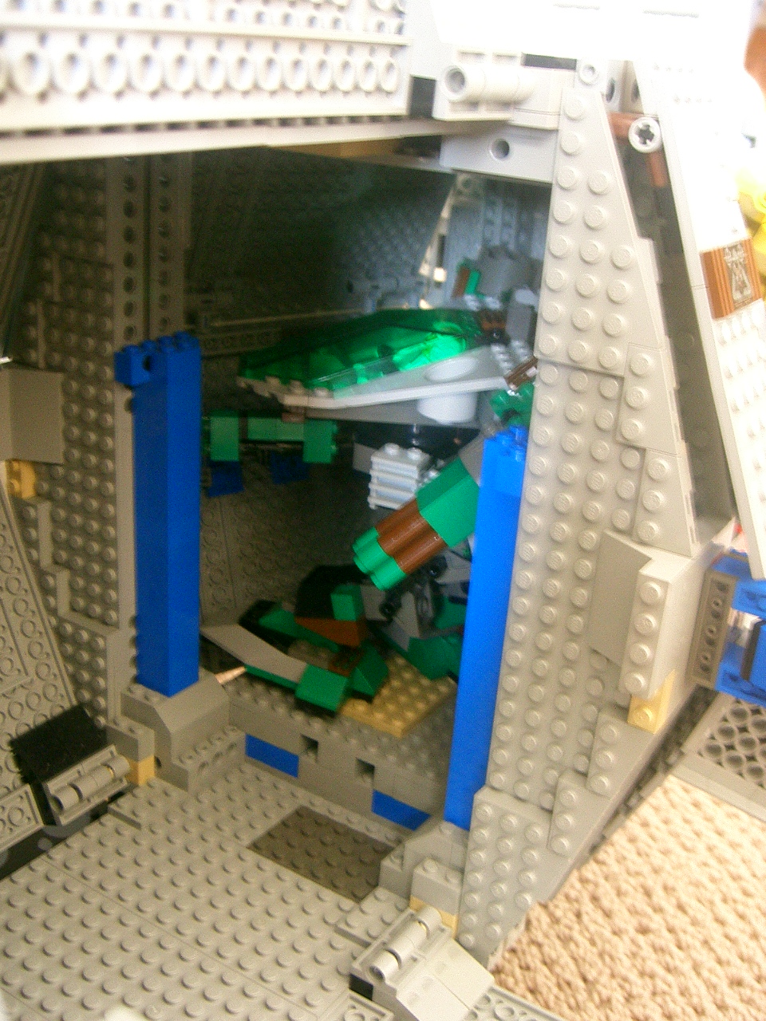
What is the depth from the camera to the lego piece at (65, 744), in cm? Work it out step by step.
Opposite edges: (21, 776), (105, 731)
True size parallel to the image plane ≈ 3.3 cm
Size in the image = sqrt((105 - 21)^2 + (776 - 731)^2) = 95 px
Focal length ≈ 1150 px
Distance from the camera = focal length * true size / size in the image = 1150 * 3.3 / 95 = 39.9 cm
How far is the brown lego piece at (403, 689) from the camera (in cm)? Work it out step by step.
Opposite edges: (338, 712), (455, 683)
True size parallel to the image plane ≈ 4.5 cm
Size in the image = sqrt((455 - 338)^2 + (712 - 683)^2) = 121 px
Distance from the camera = focal length * true size / size in the image = 1150 * 4.5 / 121 = 42.8 cm
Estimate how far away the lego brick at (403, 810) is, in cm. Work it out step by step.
Opposite edges: (372, 794), (428, 818)
True size parallel to the image plane ≈ 2.1 cm
Size in the image = sqrt((428 - 372)^2 + (818 - 794)^2) = 61 px
Distance from the camera = focal length * true size / size in the image = 1150 * 2.1 / 61 = 39.6 cm
